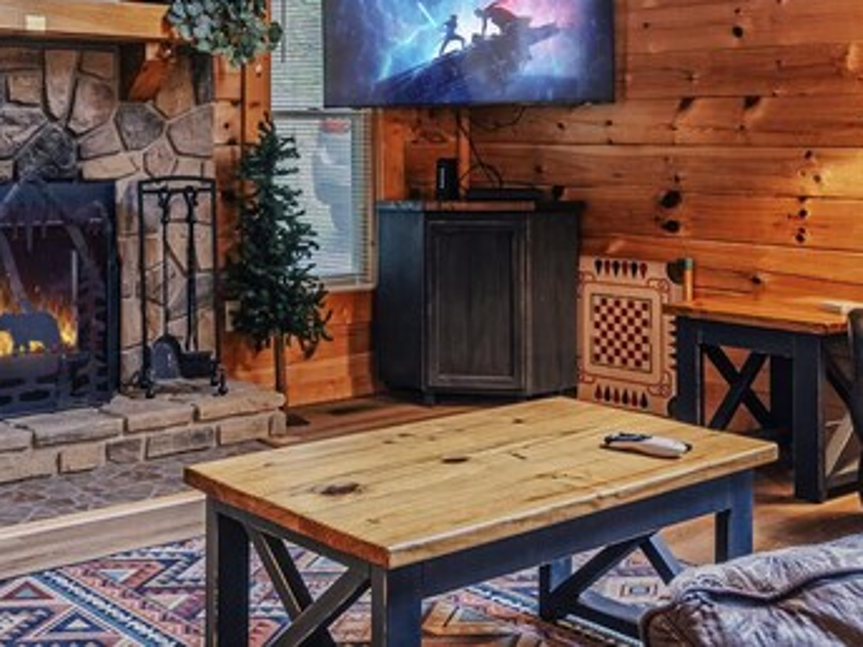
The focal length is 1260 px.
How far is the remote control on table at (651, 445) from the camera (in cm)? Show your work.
Edge pixels: (603, 438), (688, 453)
Actual size ≈ 19.1 cm
Apparent size = √((688 - 603)² + (453 - 438)²) = 86 px
Depth = focal length · actual size / apparent size = 1260 · 19.1 / 86 = 279.8 cm
